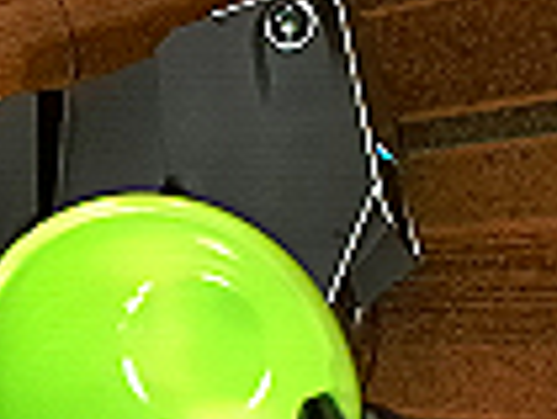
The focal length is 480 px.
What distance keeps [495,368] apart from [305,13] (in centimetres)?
52.4

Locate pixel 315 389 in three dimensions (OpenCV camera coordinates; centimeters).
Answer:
(1.2, 5.8, 15.5)

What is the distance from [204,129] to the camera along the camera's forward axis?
524 millimetres

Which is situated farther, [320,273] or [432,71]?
[432,71]

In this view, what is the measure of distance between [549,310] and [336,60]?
0.443 metres

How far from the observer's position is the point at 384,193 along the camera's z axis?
0.448 meters

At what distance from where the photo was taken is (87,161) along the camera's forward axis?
625mm

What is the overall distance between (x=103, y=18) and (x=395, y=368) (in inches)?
32.64

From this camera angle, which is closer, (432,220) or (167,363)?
(167,363)

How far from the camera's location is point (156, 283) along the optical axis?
0.160 metres

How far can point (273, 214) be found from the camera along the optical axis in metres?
0.476

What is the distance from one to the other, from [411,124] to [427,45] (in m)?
0.120

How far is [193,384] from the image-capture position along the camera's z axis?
6.27 inches

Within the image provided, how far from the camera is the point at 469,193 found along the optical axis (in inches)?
26.60

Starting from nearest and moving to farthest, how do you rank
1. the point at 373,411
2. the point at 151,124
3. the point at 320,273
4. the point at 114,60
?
1. the point at 373,411
2. the point at 320,273
3. the point at 151,124
4. the point at 114,60

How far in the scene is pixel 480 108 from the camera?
67.8cm

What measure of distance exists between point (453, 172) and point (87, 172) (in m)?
0.500

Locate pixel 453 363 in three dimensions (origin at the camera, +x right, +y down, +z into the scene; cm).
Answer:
(24.3, 21.4, 67.3)

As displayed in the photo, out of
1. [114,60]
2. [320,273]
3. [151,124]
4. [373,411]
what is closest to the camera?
[373,411]

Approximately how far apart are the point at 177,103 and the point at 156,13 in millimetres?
441

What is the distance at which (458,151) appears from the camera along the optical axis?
0.683 metres

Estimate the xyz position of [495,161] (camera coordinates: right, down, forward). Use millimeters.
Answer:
(300, -66, 668)

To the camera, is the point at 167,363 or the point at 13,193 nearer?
the point at 167,363
